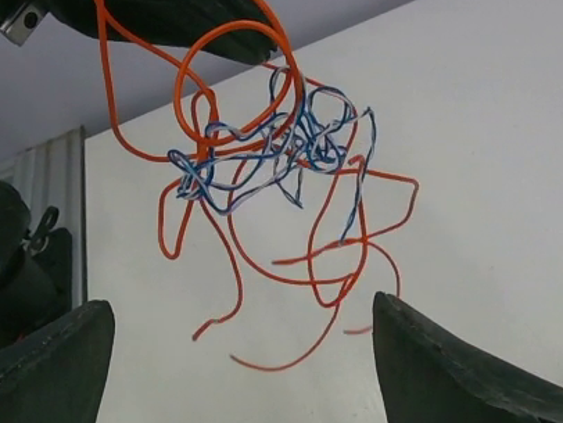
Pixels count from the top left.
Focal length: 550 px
nearest pick (pixel 265,9, pixel 448,248) = pixel 265,9
more distant: pixel 455,210 or pixel 390,359 = pixel 455,210
estimated 3D distance, pixel 126,305 to pixel 265,9 = 35 centimeters
camera range to pixel 126,305 = 47 centimeters
pixel 347,285 camera depth = 42 centimeters
camera-to-pixel 207,344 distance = 42 centimeters
